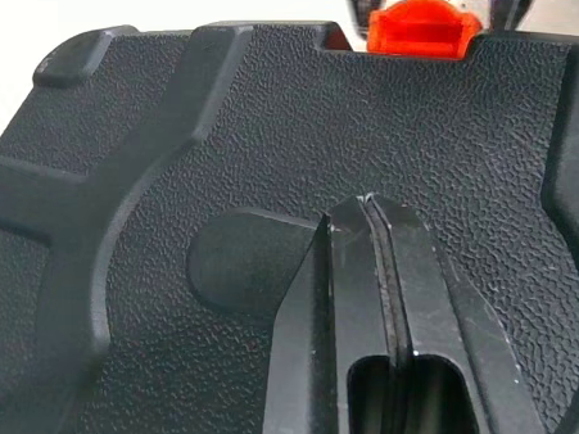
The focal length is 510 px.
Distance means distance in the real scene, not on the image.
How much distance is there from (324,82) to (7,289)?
118mm

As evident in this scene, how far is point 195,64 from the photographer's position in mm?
175

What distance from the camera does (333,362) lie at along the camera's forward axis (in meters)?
0.062

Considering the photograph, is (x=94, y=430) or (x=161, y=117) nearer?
(x=94, y=430)

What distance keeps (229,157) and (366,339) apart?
103 millimetres

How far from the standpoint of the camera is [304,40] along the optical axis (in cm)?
16.1

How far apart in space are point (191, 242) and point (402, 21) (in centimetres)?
8.6

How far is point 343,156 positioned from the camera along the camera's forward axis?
0.142 meters

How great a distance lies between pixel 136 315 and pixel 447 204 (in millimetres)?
89

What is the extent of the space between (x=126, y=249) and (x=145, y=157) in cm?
3.1

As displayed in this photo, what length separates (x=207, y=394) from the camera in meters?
0.130

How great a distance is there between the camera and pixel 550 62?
130 millimetres

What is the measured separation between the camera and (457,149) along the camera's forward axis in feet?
0.428

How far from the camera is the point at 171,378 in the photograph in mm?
134

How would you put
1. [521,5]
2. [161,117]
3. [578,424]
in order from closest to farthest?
[578,424] < [521,5] < [161,117]

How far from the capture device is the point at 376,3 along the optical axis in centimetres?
15.1

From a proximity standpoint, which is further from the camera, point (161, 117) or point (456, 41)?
point (161, 117)

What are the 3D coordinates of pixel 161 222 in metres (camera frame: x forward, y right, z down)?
(0.155, -0.038, 0.002)

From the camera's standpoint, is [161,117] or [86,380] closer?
[86,380]

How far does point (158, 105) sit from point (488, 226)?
11.5 cm

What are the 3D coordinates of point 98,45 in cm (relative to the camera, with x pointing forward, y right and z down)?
(19.7, -7.4, -6.6)

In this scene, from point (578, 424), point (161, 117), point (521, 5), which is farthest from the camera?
point (161, 117)

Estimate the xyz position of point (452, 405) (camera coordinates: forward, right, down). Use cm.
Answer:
(6.1, 2.0, 2.3)
